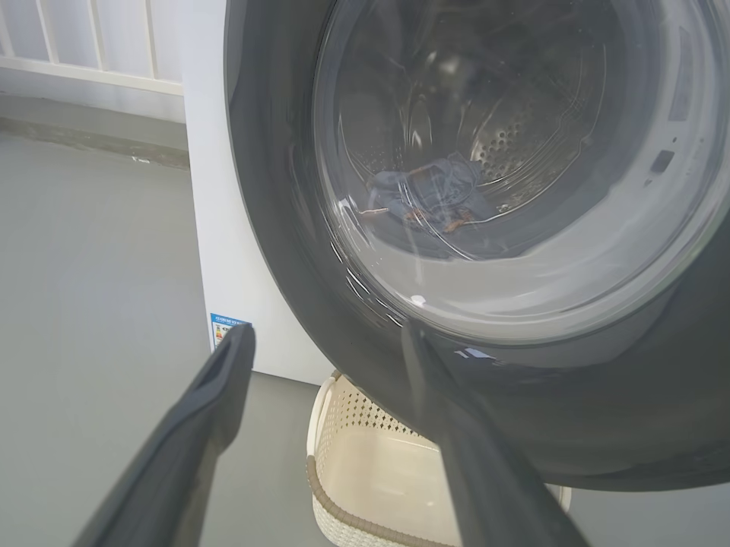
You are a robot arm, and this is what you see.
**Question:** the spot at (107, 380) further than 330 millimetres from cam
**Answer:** Yes.

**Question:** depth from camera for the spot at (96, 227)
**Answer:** 83.0 centimetres.

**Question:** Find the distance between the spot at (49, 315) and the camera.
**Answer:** 61.4 centimetres.

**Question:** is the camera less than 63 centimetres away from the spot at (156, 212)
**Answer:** No.

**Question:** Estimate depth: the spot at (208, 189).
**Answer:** 41.1 centimetres.

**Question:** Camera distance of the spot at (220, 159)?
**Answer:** 38.8 centimetres.

